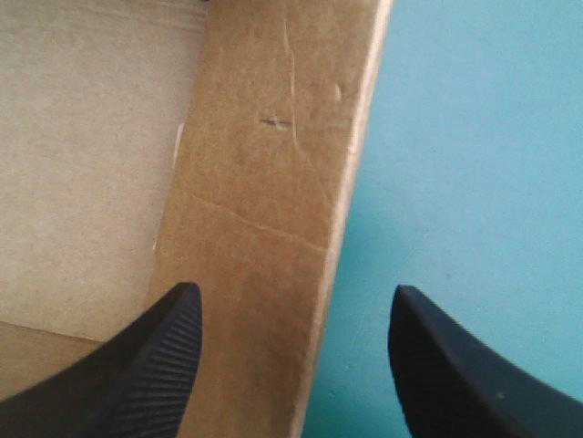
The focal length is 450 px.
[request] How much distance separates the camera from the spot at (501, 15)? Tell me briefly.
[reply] It's about 22 cm away.
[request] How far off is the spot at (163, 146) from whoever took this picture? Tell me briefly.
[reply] About 23 cm from the camera.
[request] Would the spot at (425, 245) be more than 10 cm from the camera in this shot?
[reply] Yep
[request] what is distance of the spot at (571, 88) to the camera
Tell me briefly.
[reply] Somewhere near 22 cm.
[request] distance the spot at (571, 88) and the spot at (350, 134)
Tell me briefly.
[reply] Roughly 16 cm.
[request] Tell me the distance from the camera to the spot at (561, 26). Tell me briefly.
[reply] Approximately 22 cm.
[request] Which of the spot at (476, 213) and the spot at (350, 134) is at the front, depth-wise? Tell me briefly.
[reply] Pretty sure it's the spot at (350, 134).
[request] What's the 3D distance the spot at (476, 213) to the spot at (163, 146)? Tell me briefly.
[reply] The distance is about 16 cm.
